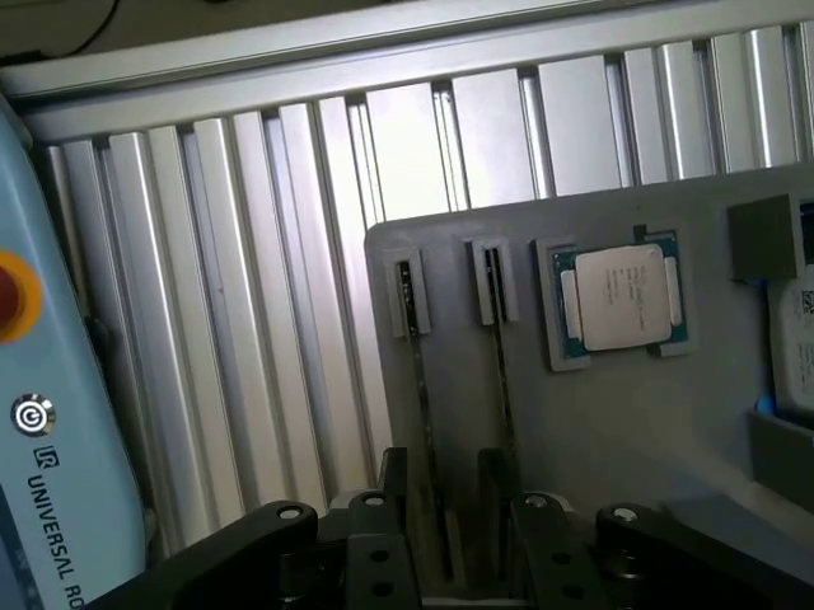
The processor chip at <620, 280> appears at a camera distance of 211 mm.
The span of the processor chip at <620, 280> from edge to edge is 38 mm.
